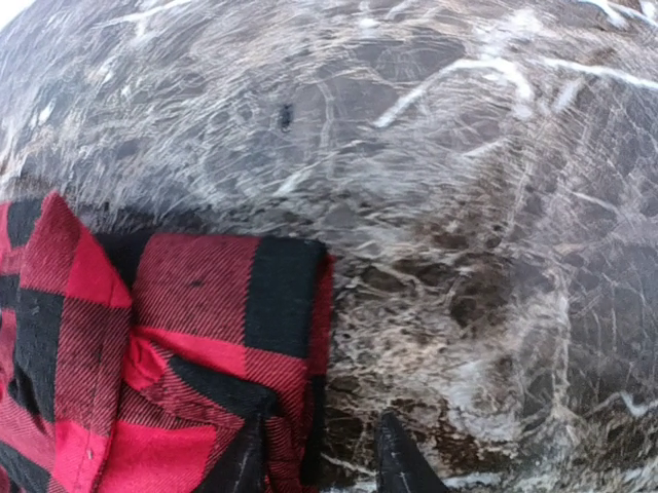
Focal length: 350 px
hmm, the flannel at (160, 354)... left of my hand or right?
left
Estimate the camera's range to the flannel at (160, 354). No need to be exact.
4 inches
